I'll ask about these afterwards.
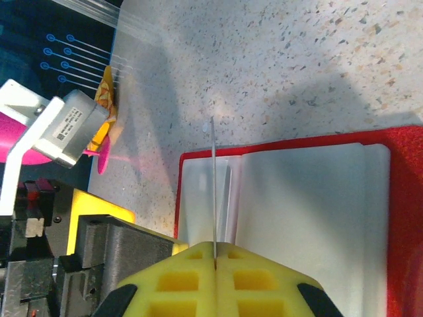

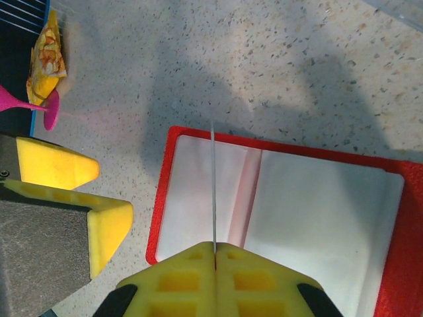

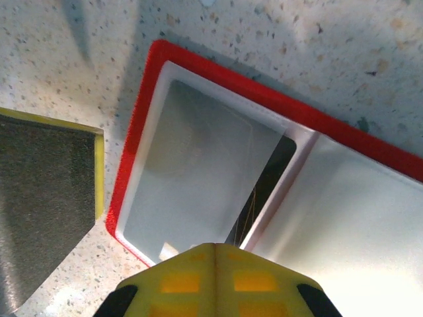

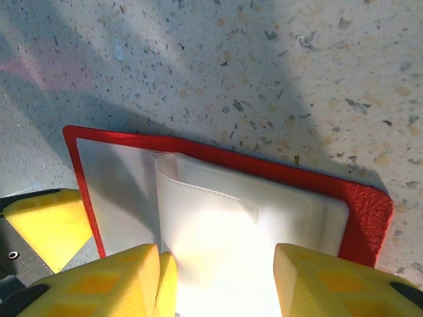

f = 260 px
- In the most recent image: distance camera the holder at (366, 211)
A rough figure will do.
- Its depth is about 0.08 m.
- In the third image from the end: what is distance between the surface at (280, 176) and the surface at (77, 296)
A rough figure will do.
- approx 0.32 m
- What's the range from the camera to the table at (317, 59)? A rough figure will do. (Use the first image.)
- Approximately 0.12 m.
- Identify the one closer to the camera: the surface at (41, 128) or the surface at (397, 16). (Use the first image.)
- That's the surface at (397, 16).
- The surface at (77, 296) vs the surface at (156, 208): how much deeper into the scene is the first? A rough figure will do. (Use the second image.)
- I'd say 0.13 m.
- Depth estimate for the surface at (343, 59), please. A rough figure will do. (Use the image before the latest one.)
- The depth is 0.08 m.
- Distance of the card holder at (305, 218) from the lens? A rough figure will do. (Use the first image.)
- Approximately 0.11 m.
